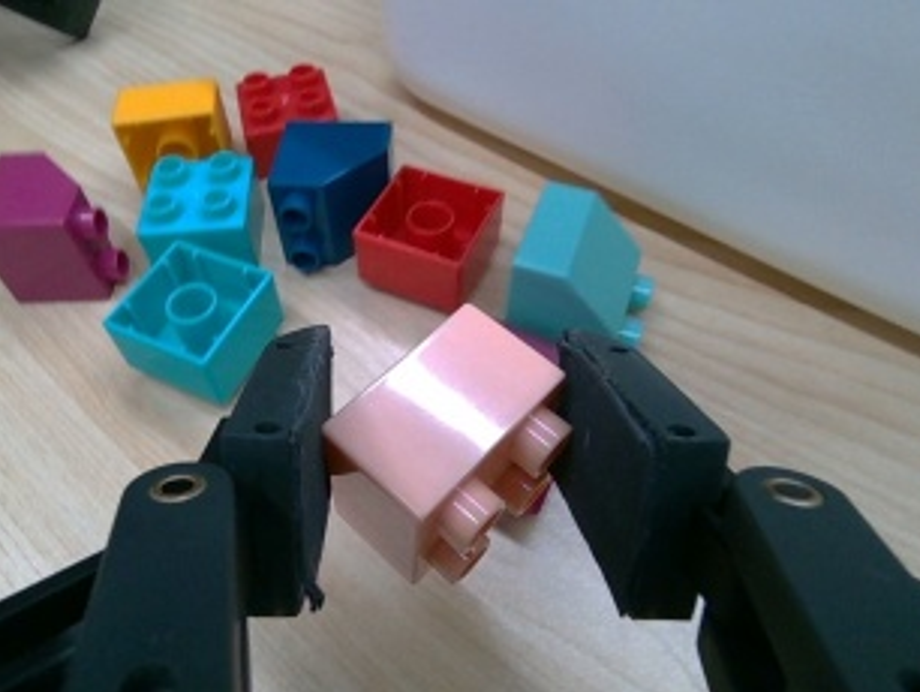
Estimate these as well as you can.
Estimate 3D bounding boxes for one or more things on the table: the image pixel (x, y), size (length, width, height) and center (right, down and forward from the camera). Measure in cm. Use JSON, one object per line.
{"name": "teal toy block", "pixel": [196, 323], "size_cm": [3.6, 3.5, 2.4], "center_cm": [-6.8, -0.4, 16.6]}
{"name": "red toy block", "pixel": [428, 239], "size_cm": [3.5, 3.5, 2.4], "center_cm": [-0.8, -2.8, 18.6]}

